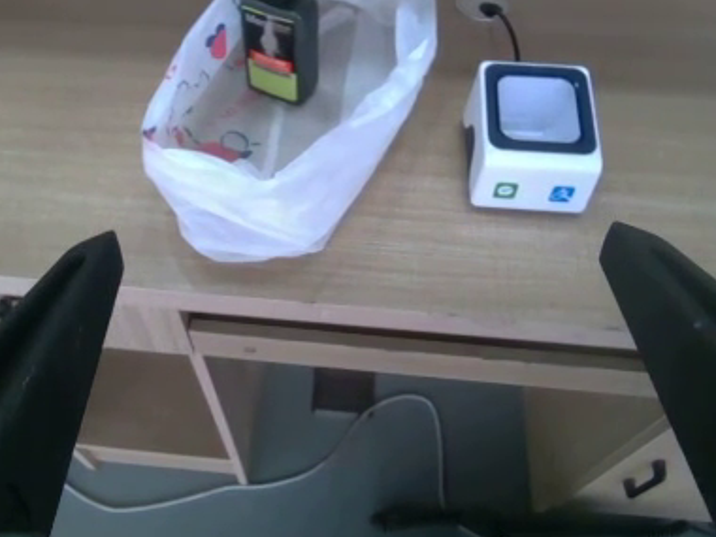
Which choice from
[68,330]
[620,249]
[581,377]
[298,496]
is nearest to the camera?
[68,330]

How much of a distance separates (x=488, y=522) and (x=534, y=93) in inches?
31.72

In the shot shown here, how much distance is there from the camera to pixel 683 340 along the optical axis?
0.355 ft

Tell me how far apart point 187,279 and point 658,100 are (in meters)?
0.48

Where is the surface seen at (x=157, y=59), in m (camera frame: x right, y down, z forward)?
(-0.207, -0.214, 0.632)

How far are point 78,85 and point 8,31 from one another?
128mm

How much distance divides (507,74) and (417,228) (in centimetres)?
15.2

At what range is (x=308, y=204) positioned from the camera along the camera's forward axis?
452 millimetres

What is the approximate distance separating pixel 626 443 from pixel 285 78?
594 mm

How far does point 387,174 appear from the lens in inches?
22.14

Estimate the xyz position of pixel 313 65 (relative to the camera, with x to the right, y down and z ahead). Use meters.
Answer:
(-0.043, -0.186, 0.581)

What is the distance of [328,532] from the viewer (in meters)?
1.07

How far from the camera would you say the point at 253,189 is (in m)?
0.43

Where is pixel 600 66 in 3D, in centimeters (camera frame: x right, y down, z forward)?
(24.2, -20.4, 66.6)

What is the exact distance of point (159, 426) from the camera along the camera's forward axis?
1.01m

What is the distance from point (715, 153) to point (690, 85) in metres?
0.09

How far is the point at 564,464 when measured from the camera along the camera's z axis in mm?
993

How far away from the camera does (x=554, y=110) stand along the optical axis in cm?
53.1

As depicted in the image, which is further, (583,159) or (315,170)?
(583,159)

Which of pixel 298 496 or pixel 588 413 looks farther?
pixel 298 496

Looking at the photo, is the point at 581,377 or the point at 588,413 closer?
the point at 581,377

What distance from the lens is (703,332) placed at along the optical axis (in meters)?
0.10

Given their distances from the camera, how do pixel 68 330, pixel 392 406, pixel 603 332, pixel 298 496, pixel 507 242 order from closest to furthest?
pixel 68 330, pixel 603 332, pixel 507 242, pixel 298 496, pixel 392 406
